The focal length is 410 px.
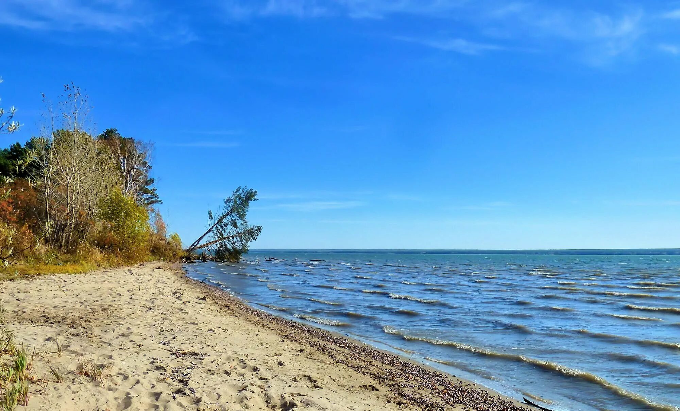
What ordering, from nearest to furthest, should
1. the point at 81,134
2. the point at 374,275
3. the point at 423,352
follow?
the point at 423,352 < the point at 81,134 < the point at 374,275

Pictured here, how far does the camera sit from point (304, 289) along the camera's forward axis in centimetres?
2458

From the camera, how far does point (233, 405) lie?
514 centimetres

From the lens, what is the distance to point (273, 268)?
46250 mm

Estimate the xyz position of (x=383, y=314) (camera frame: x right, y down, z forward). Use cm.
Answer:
(169, 423, 1584)

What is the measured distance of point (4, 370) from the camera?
4.65 m

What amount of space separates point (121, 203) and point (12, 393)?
24134 millimetres

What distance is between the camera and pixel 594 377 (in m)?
8.60

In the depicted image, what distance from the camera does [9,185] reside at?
26.4 metres

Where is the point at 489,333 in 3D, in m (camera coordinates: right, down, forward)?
(4.66, 3.98, 12.74)

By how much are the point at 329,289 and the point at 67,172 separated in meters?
15.5

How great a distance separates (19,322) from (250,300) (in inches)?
444

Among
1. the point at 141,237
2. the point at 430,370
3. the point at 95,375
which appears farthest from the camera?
the point at 141,237

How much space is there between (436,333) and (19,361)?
10.6 metres

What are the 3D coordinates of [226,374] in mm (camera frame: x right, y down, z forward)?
(-1743, 2592, 6262)

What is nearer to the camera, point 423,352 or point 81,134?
point 423,352

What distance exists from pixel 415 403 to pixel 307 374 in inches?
75.0

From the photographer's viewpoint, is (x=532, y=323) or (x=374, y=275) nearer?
(x=532, y=323)

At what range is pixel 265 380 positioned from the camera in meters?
6.27

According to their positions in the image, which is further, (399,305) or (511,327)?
(399,305)

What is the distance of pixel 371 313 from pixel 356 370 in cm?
806

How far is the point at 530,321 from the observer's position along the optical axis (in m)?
14.6

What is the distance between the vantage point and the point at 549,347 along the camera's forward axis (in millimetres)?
11086
